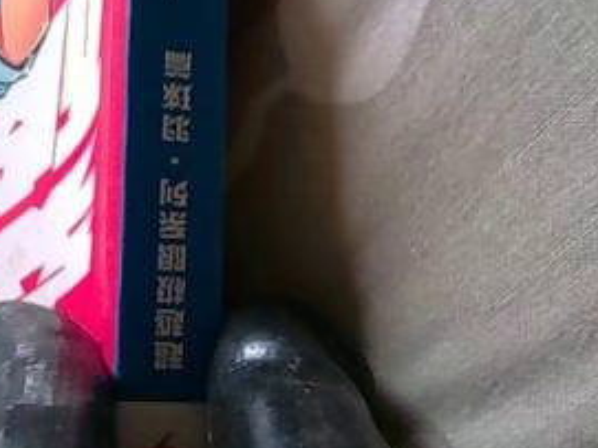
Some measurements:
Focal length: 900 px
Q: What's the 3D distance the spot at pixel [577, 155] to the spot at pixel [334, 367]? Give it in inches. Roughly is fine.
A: Roughly 1 in in a straight line.
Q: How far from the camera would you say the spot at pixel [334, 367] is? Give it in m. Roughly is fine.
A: Somewhere near 0.09 m.
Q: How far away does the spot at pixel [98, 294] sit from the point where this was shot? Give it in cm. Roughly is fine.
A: The depth is 10 cm.
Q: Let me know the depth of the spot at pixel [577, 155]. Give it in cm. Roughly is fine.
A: The camera is 8 cm from the spot at pixel [577, 155].
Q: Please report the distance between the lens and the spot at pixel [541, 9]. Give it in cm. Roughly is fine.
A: It's about 8 cm away.
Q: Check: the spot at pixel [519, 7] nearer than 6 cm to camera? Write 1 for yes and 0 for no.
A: 0
